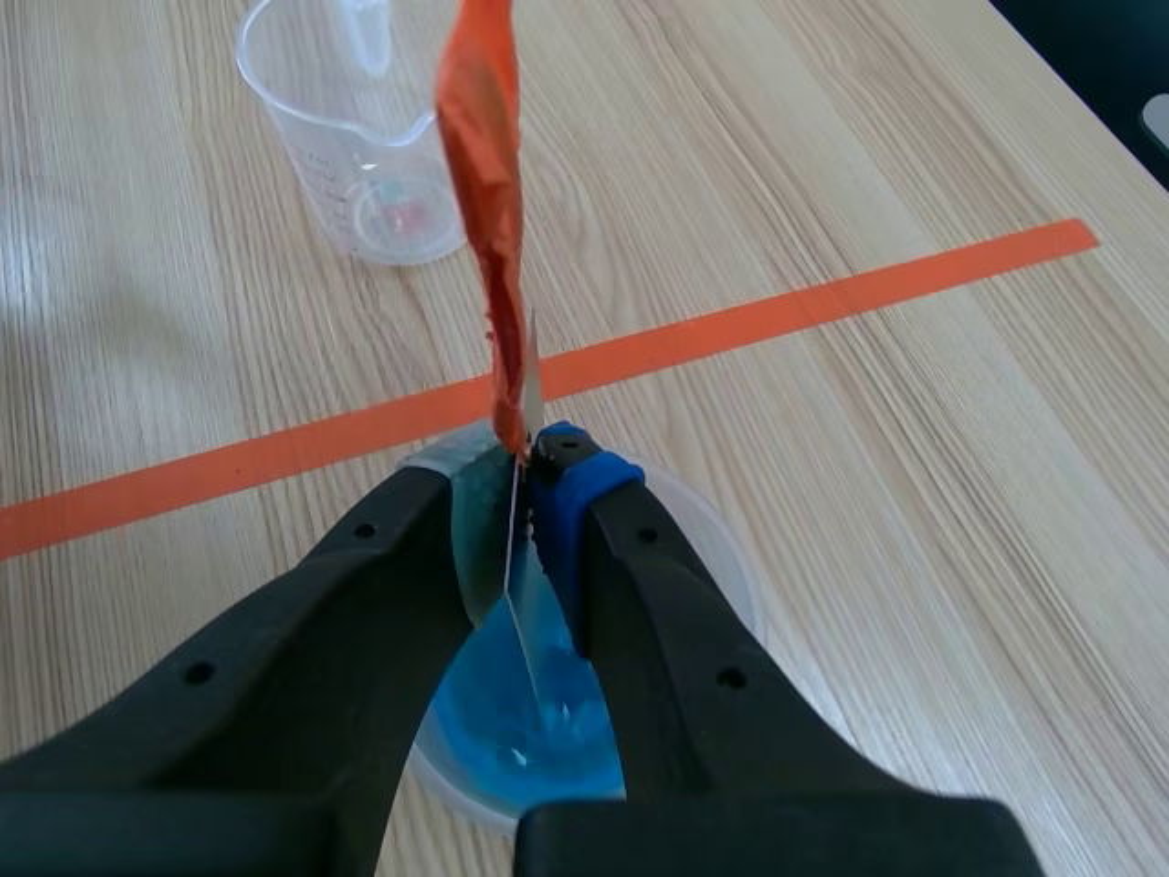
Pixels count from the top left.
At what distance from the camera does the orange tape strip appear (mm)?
Approximately 262 millimeters.
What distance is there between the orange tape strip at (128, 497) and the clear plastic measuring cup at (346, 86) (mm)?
Around 187 millimeters.
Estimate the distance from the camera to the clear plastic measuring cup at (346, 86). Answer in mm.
I'd say 298 millimeters.
